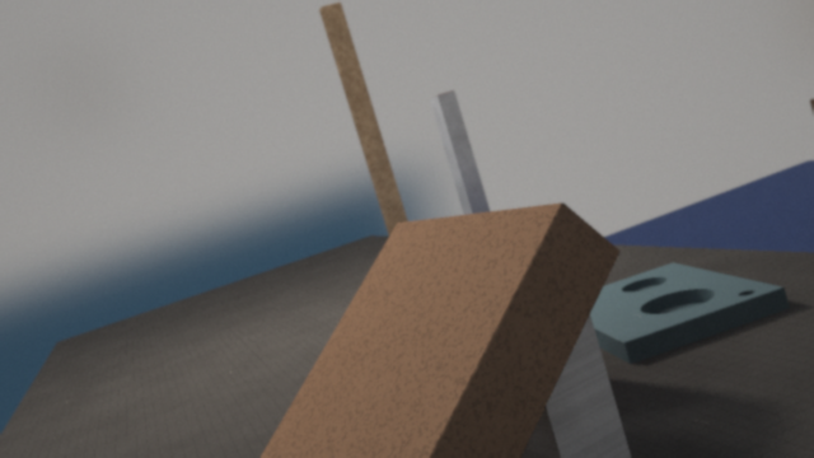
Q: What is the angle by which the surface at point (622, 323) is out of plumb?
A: around 90°
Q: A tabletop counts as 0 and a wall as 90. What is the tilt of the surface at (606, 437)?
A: around 90°
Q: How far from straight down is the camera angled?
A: around 84°
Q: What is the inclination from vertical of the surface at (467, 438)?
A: around 0°
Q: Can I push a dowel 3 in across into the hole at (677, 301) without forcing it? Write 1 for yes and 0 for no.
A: 0
